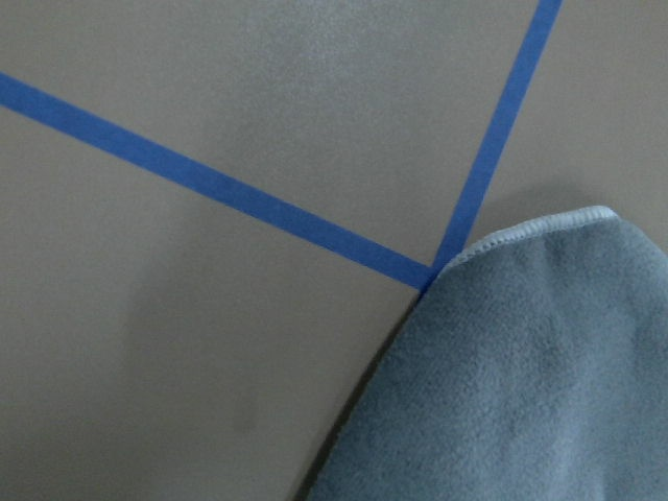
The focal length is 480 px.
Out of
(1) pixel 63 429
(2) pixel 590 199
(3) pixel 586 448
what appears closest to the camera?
(1) pixel 63 429

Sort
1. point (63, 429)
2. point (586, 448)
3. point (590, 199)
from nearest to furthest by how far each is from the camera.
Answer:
1. point (63, 429)
2. point (586, 448)
3. point (590, 199)

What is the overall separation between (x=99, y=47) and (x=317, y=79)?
0.252 feet

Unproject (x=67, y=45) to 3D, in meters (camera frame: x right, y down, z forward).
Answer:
(-0.091, -0.069, 0.164)

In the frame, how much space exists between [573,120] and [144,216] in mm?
180

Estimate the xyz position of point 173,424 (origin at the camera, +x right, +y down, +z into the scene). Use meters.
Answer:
(-0.058, 0.063, 0.172)

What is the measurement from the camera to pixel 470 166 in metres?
0.198

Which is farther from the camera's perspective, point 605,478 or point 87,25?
point 605,478

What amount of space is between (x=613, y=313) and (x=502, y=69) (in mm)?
107

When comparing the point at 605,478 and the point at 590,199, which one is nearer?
the point at 605,478

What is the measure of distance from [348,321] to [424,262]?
0.039 metres

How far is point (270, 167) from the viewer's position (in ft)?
0.589

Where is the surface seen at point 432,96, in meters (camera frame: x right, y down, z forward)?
(0.039, -0.061, 0.194)

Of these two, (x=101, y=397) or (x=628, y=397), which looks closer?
(x=101, y=397)

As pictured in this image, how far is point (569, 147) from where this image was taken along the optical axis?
0.683ft

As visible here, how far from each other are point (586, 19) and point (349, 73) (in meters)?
0.112

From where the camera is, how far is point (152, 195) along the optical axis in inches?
6.71

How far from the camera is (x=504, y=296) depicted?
173 millimetres

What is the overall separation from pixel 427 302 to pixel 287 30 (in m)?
0.114

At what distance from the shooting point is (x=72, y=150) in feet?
0.540

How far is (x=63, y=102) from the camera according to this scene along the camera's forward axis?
0.164 metres

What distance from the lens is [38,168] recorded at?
0.162 m

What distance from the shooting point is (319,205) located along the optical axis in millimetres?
184
